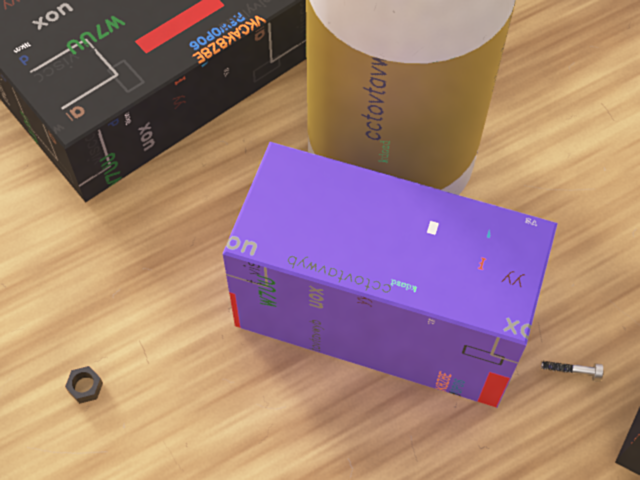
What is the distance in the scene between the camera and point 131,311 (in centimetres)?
33.9

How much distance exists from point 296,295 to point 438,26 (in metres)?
0.086

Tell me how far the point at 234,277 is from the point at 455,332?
66mm

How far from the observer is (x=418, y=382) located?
32.6cm

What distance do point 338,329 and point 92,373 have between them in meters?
0.078

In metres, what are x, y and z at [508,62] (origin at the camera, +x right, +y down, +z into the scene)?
(0.070, -0.066, 0.387)

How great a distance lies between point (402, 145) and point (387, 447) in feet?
0.301

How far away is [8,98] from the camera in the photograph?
1.180 ft

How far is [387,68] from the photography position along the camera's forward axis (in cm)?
28.1

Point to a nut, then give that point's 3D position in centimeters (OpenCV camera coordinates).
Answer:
[79,376], at (-7.5, 4.3, 32.6)

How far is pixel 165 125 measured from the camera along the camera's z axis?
14.00 inches

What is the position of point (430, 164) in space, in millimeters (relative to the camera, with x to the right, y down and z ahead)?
(34, -23, 325)

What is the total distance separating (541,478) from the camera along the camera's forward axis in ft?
1.029

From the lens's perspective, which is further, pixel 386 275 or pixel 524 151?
pixel 524 151

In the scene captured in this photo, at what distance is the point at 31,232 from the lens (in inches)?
13.87

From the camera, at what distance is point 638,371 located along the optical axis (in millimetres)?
330

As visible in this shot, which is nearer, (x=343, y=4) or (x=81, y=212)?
(x=343, y=4)

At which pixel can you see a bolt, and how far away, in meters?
(575, 369), 0.326 meters
